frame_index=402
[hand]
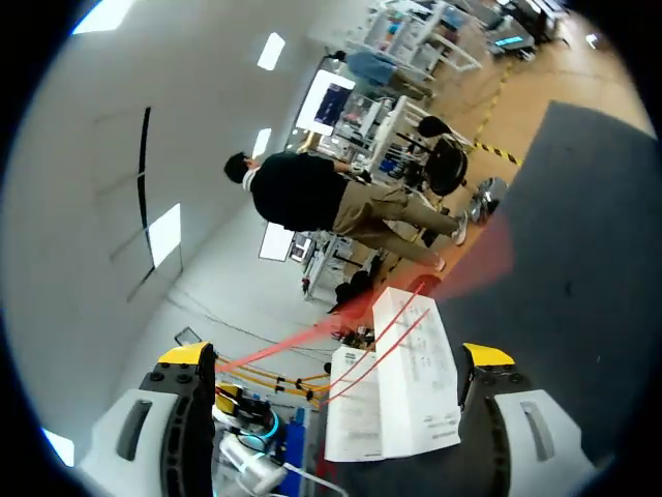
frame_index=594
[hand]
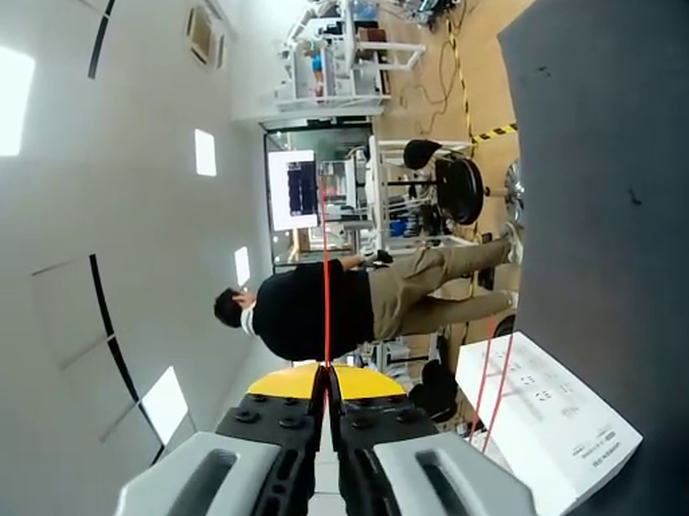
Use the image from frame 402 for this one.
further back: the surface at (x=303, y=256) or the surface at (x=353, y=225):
The surface at (x=303, y=256)
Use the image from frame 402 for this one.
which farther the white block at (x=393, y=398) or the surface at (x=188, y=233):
The surface at (x=188, y=233)
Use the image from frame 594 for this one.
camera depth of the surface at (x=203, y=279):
3.18 meters
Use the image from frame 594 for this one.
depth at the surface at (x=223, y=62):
3.35 meters
